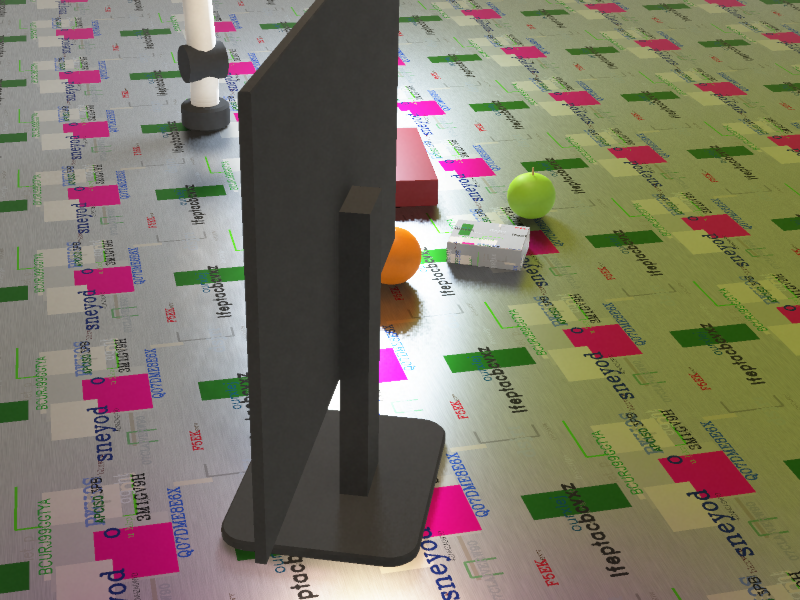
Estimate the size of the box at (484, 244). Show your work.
Actual span ≈ 9.5 cm
Endpoints: (448, 240), (527, 249)
Apparent span = √((527 - 448)² + (249 - 240)²) = 80 px
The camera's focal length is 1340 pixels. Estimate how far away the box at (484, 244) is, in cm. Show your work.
Depth = focal length · actual span / apparent span = 1340 · 9.5 / 80 = 159.1 cm
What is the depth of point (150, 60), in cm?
232.5
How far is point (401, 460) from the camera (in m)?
1.23
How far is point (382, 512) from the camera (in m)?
1.16
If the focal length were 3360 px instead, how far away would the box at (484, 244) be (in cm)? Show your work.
Depth = focal length · actual span / apparent span = 3360 · 9.5 / 80 = 399.0 cm
